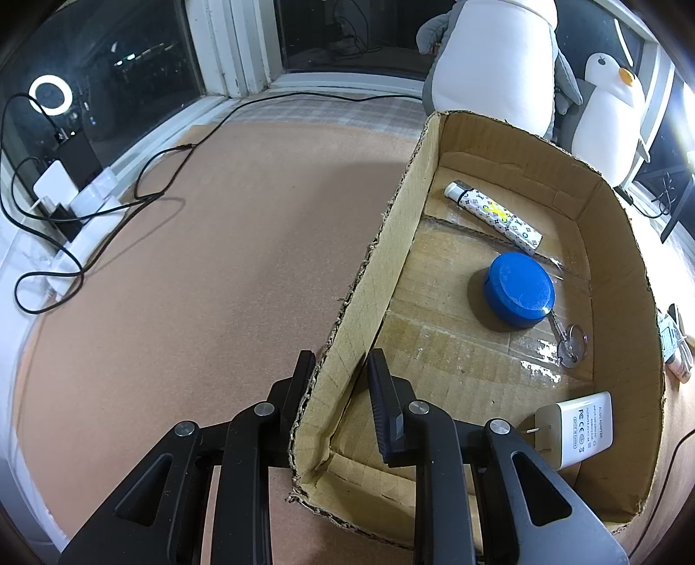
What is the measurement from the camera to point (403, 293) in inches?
5.96

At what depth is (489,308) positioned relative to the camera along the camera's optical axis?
0.14m

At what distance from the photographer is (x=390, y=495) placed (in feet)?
0.29

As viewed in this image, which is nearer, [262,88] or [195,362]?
[195,362]

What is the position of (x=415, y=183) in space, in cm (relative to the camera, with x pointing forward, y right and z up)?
(13.8, 4.1, 6.0)

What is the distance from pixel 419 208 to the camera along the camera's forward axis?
172 mm

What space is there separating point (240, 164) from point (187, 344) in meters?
0.19

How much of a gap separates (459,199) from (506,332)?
10.2 centimetres

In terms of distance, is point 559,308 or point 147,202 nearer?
point 559,308

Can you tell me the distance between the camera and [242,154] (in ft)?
0.83

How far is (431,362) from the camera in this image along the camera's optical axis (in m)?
0.13

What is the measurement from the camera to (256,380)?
5.24 inches

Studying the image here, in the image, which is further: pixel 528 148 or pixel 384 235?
pixel 528 148

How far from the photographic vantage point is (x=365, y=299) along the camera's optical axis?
0.10 meters

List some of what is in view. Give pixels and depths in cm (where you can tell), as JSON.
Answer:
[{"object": "matt corrugated cardboard box", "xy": [513, 357], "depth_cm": 12.6}, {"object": "shiny metal key ring", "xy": [572, 346]}, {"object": "smooth blue plastic puck", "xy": [519, 289], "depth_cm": 13.3}]

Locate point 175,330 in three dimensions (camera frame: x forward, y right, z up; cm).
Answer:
(14.9, -10.9, -2.6)

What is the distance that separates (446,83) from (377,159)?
0.15m

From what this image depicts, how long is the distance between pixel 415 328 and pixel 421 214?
3.53 inches
